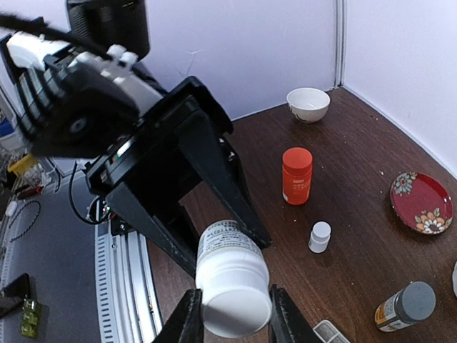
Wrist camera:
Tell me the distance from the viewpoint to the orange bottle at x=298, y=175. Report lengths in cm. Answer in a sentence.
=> From the lens, the orange bottle at x=298, y=175 is about 39.9 centimeters away.
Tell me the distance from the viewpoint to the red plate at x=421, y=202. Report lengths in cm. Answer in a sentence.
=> From the lens, the red plate at x=421, y=202 is about 39.3 centimeters away.
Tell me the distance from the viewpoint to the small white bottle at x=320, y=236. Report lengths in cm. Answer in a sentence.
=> From the lens, the small white bottle at x=320, y=236 is about 34.8 centimeters away.
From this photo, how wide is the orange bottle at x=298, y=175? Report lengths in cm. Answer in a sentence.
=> The breadth of the orange bottle at x=298, y=175 is about 5.2 centimeters.
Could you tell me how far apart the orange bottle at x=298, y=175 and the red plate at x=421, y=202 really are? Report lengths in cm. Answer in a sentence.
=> The orange bottle at x=298, y=175 and the red plate at x=421, y=202 are 28.8 centimeters apart.
